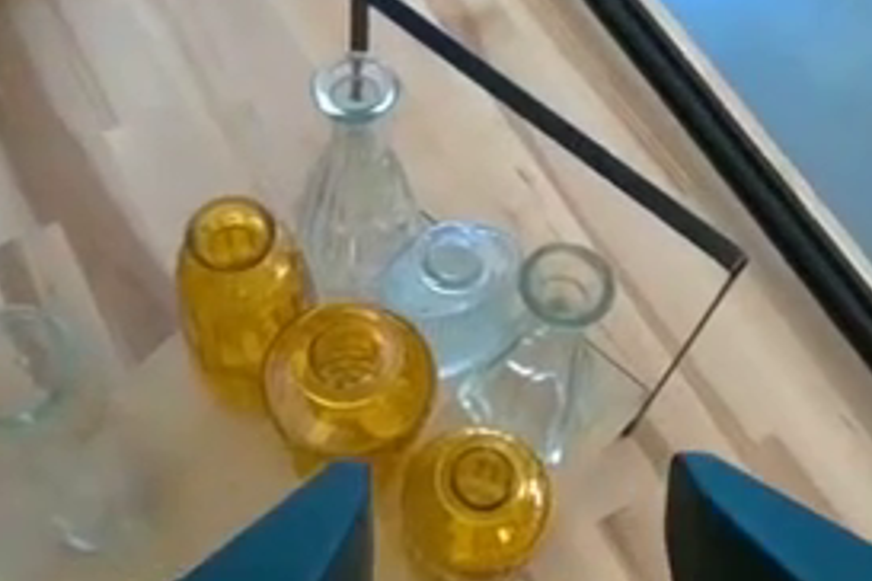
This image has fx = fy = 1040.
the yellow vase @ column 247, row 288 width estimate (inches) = 2.0
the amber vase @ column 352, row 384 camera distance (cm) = 41.3
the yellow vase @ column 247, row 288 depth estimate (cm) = 42.6
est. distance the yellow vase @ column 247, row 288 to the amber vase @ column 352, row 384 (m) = 0.060
